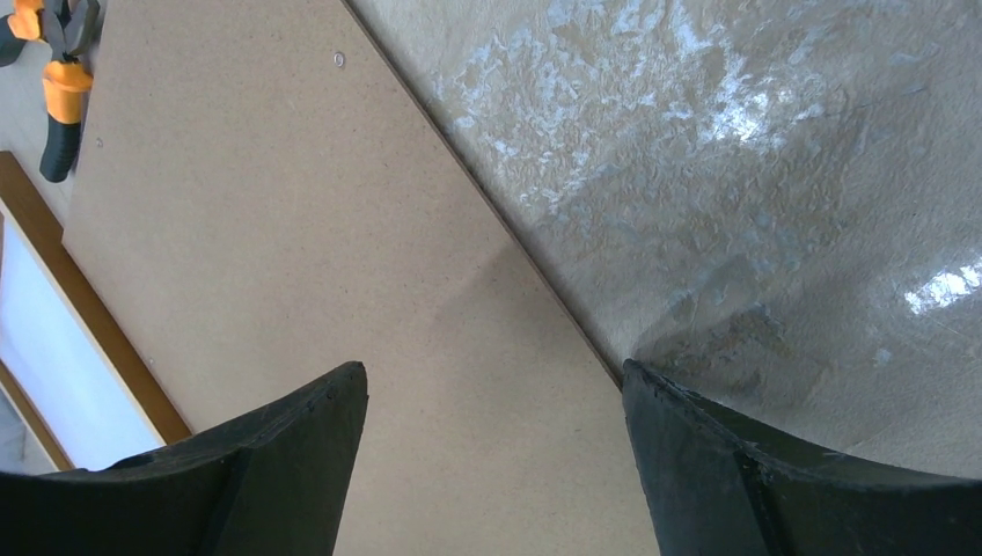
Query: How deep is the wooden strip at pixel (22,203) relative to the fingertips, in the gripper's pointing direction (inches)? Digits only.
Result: 7.4
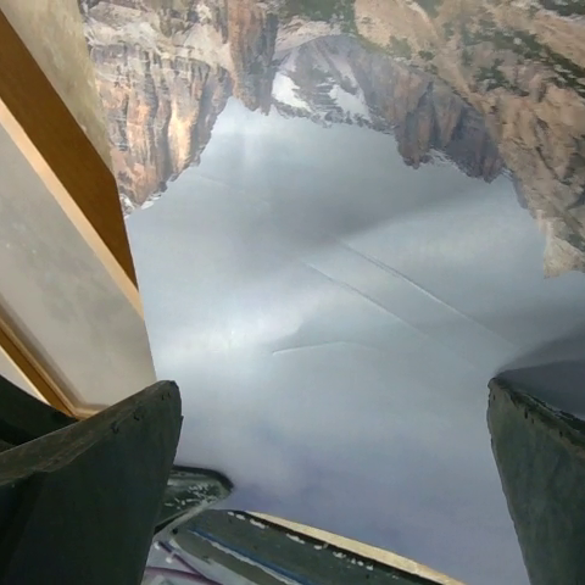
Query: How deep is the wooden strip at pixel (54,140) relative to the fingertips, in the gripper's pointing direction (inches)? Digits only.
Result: 4.0
